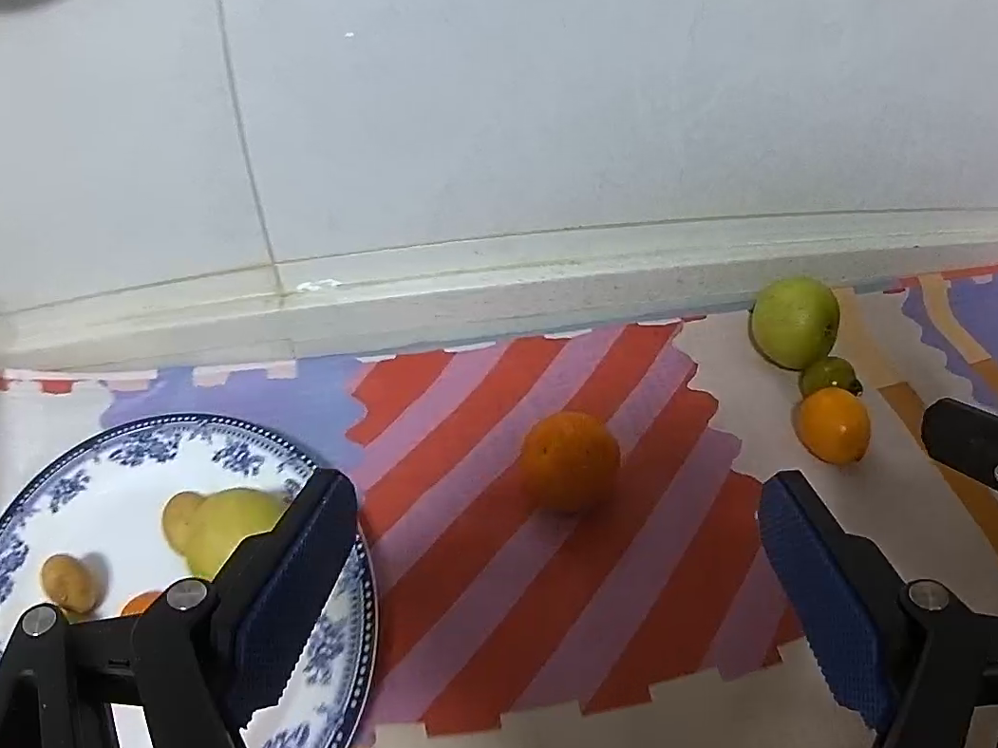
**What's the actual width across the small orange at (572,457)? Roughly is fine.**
Approx. 4 cm.

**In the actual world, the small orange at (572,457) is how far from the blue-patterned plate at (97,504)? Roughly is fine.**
Approx. 23 cm.

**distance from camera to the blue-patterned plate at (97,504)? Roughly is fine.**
Approx. 21 cm.

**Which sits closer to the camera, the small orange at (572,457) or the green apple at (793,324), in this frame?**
The small orange.

